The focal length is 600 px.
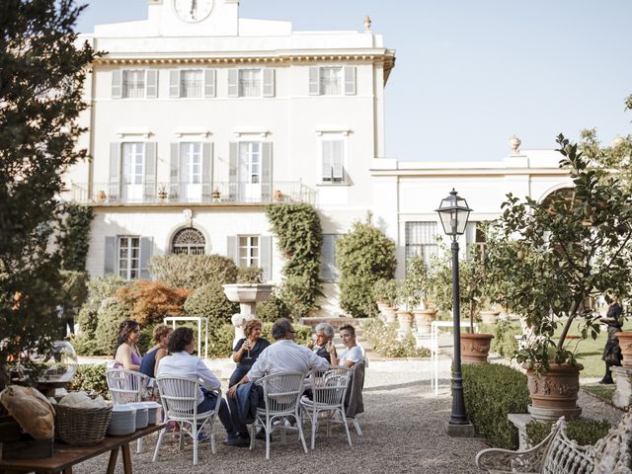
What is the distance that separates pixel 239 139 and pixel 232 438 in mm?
16906

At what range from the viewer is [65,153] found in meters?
3.10

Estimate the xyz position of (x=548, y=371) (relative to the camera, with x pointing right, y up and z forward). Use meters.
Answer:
(1.82, -1.05, 4.72)

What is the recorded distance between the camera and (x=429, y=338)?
14.1m

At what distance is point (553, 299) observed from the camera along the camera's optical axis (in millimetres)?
4586

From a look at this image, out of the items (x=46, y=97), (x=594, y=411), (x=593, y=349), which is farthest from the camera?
(x=593, y=349)

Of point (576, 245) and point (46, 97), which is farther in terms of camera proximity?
point (576, 245)

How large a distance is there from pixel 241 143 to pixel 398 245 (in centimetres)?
668

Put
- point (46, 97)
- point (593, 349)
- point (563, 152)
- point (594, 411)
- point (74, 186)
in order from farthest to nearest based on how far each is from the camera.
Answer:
point (74, 186)
point (593, 349)
point (594, 411)
point (563, 152)
point (46, 97)

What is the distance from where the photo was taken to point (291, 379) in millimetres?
5617

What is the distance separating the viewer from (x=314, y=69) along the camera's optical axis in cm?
2166

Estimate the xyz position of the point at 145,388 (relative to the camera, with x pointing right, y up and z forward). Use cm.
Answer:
(-165, -146, 584)

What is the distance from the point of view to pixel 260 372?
225 inches

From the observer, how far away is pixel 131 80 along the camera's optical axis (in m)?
22.1

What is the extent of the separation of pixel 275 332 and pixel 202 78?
1780 centimetres

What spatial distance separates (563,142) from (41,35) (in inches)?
143

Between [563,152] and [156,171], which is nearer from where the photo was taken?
[563,152]

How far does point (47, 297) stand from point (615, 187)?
394cm

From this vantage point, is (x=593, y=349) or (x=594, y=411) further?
(x=593, y=349)

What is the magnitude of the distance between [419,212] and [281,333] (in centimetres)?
1537

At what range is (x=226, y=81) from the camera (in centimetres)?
2194

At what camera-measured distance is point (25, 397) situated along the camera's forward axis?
3.00 meters

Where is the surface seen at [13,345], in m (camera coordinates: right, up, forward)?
(-1.42, -0.51, 2.84)
